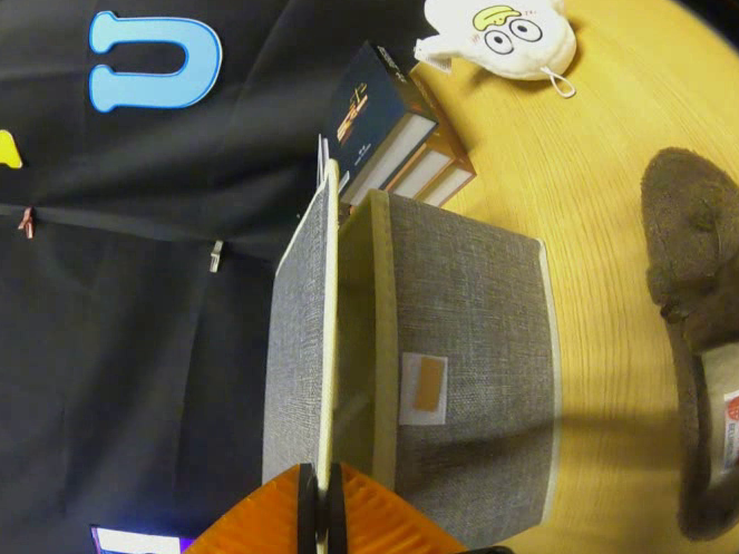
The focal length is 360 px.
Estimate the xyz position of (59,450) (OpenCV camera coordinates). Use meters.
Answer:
(-0.904, 0.563, 0.661)

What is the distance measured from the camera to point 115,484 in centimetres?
70.0

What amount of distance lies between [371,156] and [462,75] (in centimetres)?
25.7

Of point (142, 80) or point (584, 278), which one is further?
point (142, 80)

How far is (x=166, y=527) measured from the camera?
0.70 metres

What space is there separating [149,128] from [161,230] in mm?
437

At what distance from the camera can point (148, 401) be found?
857 mm

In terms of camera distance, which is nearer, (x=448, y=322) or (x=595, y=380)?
(x=448, y=322)

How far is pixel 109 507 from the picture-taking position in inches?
25.75

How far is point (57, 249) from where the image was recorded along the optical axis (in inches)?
34.63

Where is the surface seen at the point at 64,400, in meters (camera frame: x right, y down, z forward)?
(-0.892, 0.392, 0.736)

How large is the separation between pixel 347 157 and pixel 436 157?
112mm

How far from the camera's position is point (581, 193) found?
276 mm

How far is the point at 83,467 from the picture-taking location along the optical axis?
676 millimetres

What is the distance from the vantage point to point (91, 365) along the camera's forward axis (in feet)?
2.69

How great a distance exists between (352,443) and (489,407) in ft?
0.29

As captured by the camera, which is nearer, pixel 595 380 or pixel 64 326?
pixel 595 380
